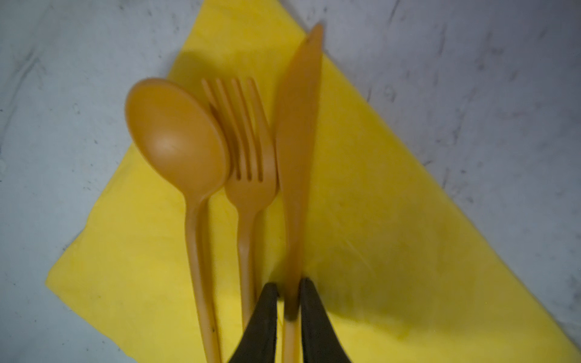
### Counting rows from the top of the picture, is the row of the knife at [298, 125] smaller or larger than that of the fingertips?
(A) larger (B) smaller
(B)

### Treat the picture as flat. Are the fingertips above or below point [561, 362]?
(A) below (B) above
(B)

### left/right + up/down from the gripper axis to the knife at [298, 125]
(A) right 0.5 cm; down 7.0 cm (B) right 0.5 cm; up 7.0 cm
(B)

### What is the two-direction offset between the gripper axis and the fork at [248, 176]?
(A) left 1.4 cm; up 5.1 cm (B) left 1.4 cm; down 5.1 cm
(A)

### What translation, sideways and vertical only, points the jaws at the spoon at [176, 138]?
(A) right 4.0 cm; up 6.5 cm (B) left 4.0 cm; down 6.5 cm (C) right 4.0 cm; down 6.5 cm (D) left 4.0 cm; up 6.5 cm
(D)

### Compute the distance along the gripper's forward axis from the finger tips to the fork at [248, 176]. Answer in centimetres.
1.1 cm

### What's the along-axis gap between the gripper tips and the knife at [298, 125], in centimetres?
1.1 cm

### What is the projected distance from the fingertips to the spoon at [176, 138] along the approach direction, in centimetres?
1.2 cm

